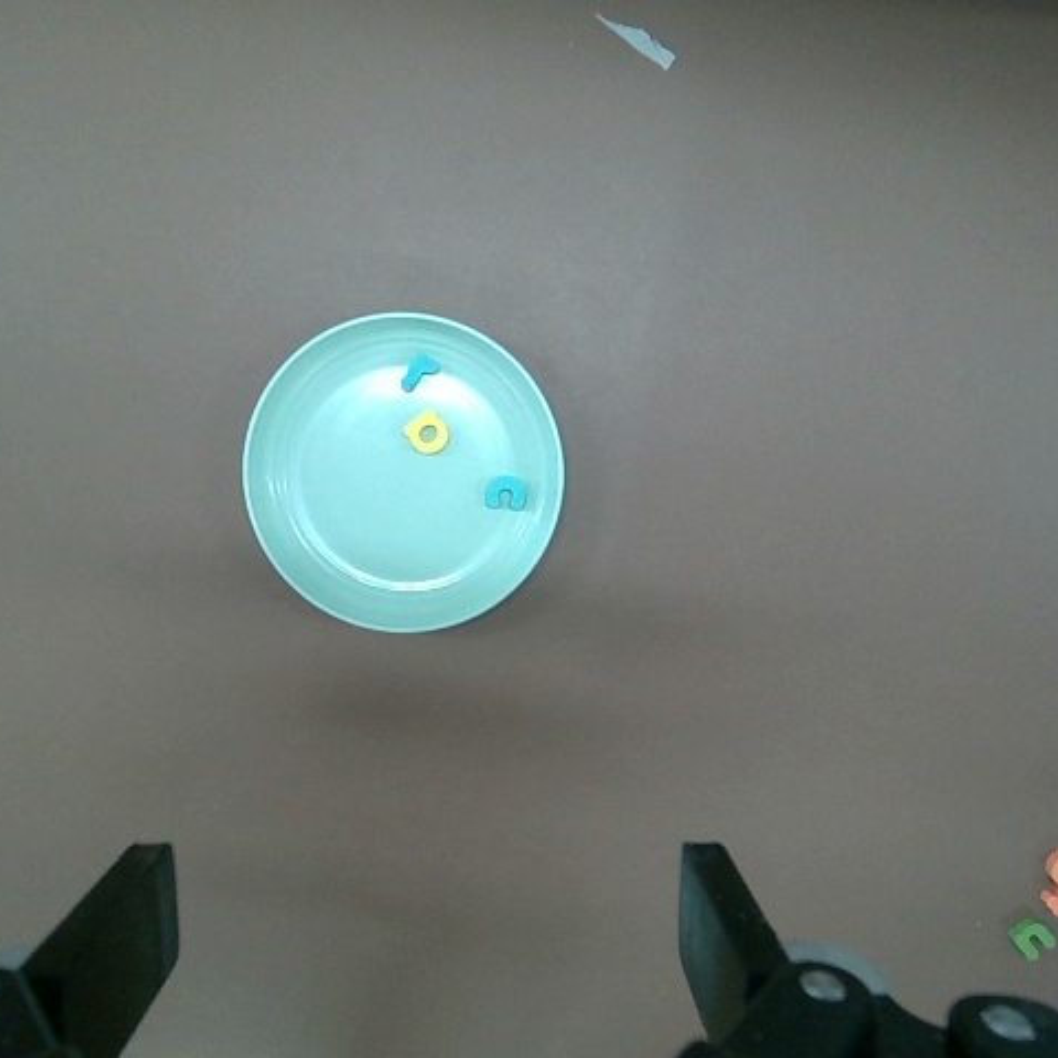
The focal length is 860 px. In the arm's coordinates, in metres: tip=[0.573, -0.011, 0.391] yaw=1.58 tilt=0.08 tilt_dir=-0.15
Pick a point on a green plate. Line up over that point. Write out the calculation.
Green plate: pixel (327, 497)
Where the gripper would land: (477, 531)
Error right in the picture ≈ -0.096 m
Error up in the picture ≈ 0.024 m
Picture right, in the arm's axes = (cos(yaw), sin(yaw)) = (cos(1.58), sin(1.58)) = (-0.009, 1.000)
Picture up, in the arm's axes = (-sin(yaw), cos(yaw)) = (-1.000, -0.009)
Move = error right · picture right + error up · picture up = -0.096 · (-0.009, 1.000) + 0.024 · (-1.000, -0.009) = (-0.023, -0.096) m
Target = tip + move = (0.573, -0.011) + (-0.023, -0.096) = (0.550, -0.107) m
Distance to move = √((-0.023)² + (-0.096)²) = 0.099 m
Lined up already (within 0.02 m)? 0.099 ≥ 0.02, so no
